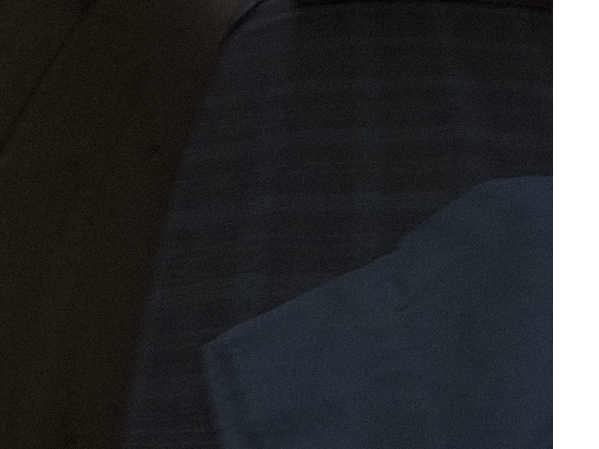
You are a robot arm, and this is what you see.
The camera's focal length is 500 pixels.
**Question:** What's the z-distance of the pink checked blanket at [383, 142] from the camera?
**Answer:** 20.5 cm

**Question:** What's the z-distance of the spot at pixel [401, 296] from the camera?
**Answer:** 15.6 cm

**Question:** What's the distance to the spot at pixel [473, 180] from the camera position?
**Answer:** 18.4 cm

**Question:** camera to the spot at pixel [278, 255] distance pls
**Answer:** 18.2 cm

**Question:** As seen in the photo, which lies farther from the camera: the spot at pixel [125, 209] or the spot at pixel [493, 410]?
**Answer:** the spot at pixel [125, 209]

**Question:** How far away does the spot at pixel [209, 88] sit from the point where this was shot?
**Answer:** 25.4 cm

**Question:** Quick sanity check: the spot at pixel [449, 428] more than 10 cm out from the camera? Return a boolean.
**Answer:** true

